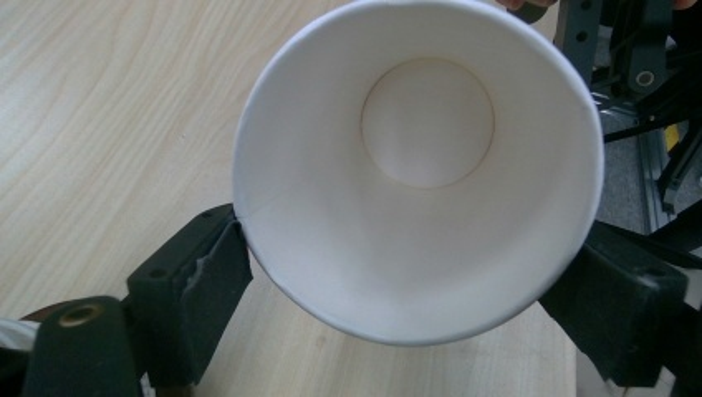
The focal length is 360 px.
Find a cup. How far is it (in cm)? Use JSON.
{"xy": [421, 166], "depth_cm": 12.0}
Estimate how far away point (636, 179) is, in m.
1.088
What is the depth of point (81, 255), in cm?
20.2
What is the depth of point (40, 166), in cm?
22.0
